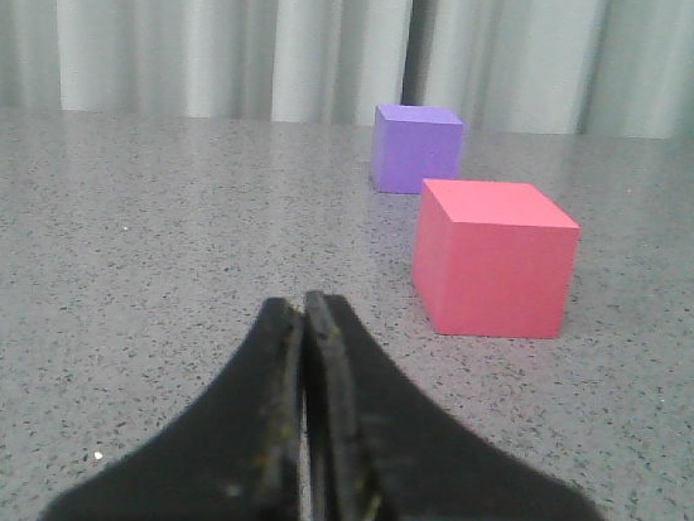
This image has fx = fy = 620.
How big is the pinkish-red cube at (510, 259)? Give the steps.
Real size ≈ 8.3 cm
Endpoints: (413, 254), (572, 263)
Size in pixels = √((572 − 413)² + (263 − 254)²) = 159 px
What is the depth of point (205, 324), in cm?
30.0
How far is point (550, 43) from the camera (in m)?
0.704
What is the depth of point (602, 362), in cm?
29.1
